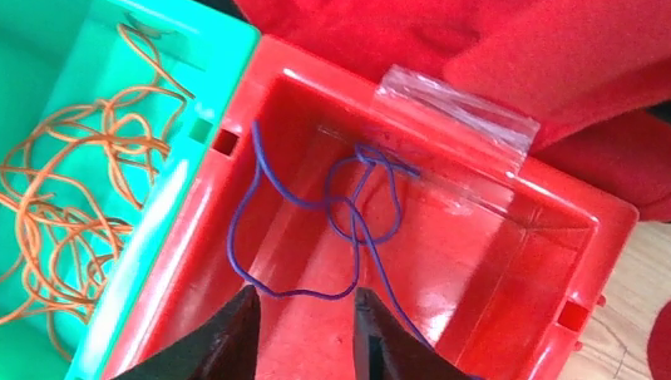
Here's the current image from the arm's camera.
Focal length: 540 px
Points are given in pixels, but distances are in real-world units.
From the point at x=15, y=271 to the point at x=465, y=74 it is twenty-two centimetres.
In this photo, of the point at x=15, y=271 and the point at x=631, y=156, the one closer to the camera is the point at x=631, y=156.
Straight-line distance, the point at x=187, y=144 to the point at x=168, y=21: four centimetres.
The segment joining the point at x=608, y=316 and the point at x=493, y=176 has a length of eleven centimetres.
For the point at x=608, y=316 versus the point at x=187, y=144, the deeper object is the point at x=608, y=316.
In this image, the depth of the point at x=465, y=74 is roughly fifteen centimetres.
